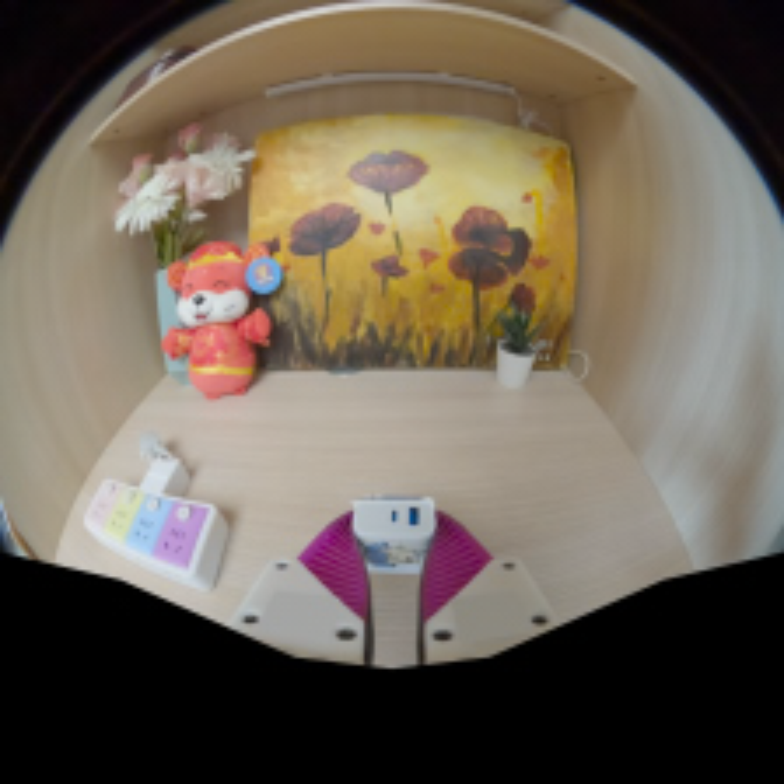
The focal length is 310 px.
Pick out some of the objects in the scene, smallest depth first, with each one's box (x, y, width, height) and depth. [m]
1. white power adapter: [354, 497, 84, 77], 0.117 m
2. white power adapter: [140, 434, 49, 63], 0.240 m
3. pink and white flower: [158, 158, 70, 48], 0.277 m
4. light blue vase: [154, 270, 35, 115], 0.361 m
5. red plush toy: [161, 242, 112, 157], 0.369 m
6. yellow flower painting: [248, 116, 330, 252], 0.388 m
7. small potted plant: [494, 284, 48, 104], 0.397 m

